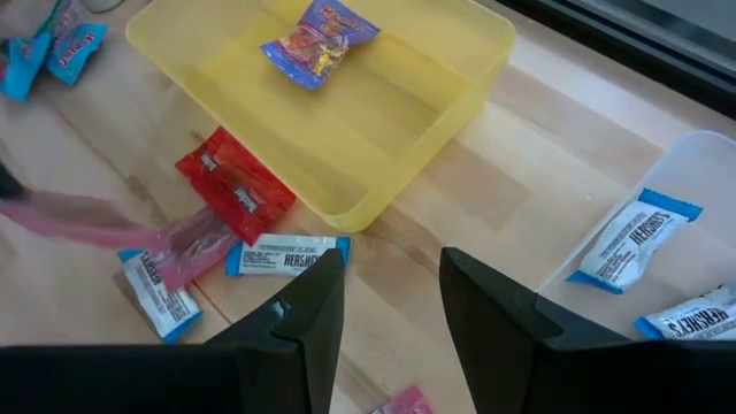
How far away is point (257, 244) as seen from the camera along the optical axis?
0.905 ft

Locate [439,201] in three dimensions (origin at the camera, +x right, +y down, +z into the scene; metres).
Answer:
(0.054, -0.003, 0.282)

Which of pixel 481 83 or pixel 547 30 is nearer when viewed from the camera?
pixel 481 83

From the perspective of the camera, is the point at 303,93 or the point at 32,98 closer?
the point at 303,93

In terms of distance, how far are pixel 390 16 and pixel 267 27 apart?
0.12 metres

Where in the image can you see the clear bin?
(679, 230)

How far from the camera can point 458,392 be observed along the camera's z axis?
0.24 meters

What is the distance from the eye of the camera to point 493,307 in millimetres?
76

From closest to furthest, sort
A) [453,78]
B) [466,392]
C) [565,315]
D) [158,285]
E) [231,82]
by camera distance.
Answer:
[565,315]
[466,392]
[158,285]
[453,78]
[231,82]

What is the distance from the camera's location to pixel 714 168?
0.27 meters

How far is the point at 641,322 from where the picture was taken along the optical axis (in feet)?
0.73

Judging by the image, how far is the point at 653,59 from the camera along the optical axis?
0.29 meters

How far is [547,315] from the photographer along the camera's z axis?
0.225ft

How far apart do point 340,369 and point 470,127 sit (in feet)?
0.68

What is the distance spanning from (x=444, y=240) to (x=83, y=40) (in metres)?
0.40

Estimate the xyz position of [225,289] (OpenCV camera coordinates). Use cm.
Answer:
(-10.5, 6.2, 27.8)

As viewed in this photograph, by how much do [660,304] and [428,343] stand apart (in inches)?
5.93

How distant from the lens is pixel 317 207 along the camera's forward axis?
0.960 feet
